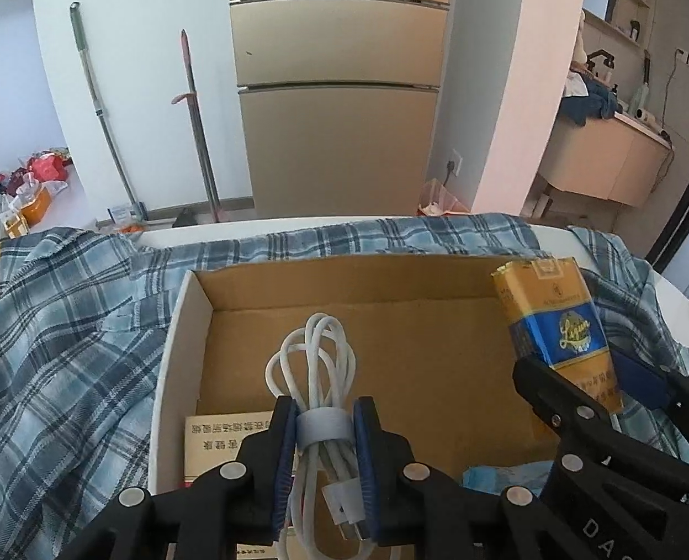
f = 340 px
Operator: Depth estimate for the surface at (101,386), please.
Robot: Roughly 0.164 m from the viewpoint.
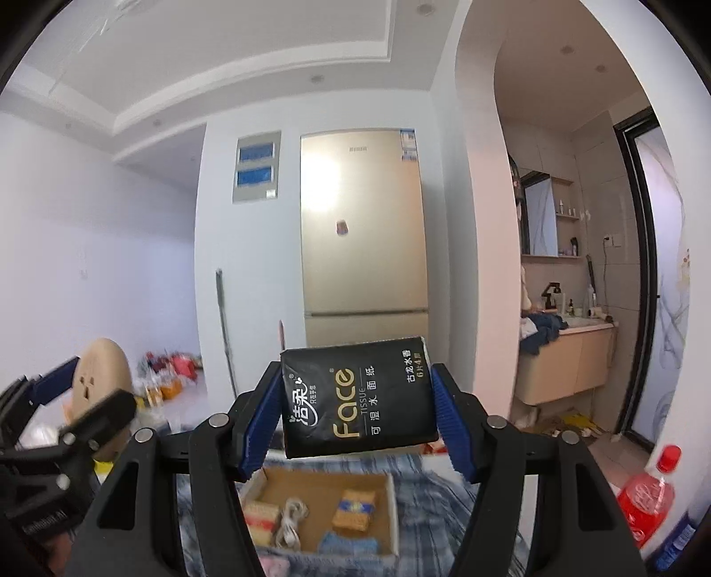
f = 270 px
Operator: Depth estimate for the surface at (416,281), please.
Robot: Roughly 1.097 m from the viewpoint.
